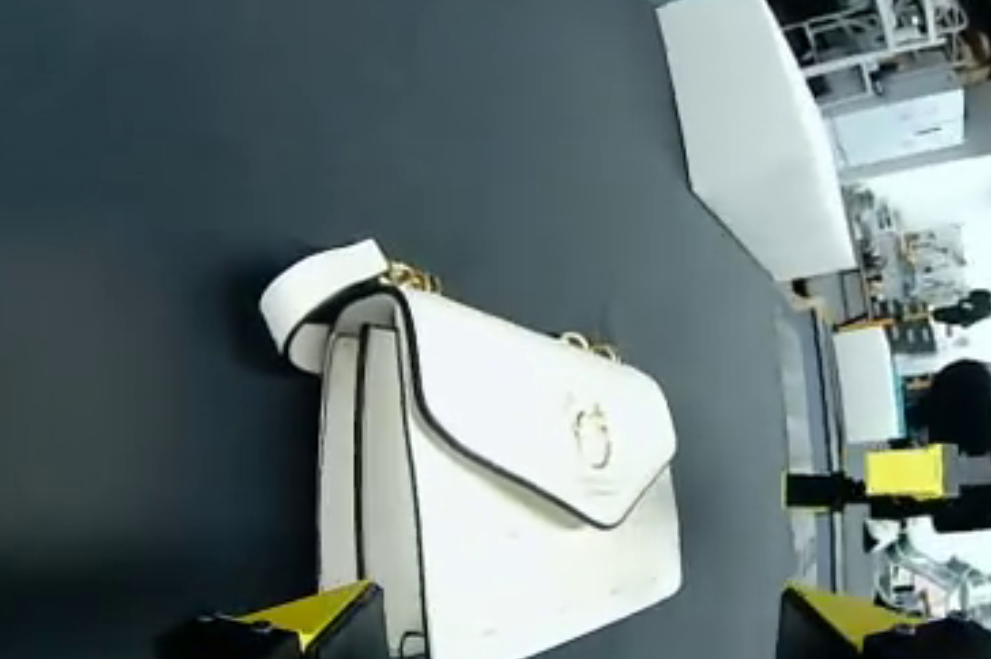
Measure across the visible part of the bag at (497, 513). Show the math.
Real span ≈ 13.3 cm
Endpoints: (453, 300), (528, 658)
Span in pixels = √((528 − 453)² + (658 − 300)²) = 366 px
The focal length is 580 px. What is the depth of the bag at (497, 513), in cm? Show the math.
Depth = focal length × real span / span in pixels = 580 × 13.3 / 366 = 21.1 cm
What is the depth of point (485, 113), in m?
0.319
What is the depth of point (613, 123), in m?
0.471
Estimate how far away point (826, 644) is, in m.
0.085
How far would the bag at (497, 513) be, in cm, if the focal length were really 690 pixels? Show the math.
Depth = focal length × real span / span in pixels = 690 × 13.3 / 366 = 25.1 cm
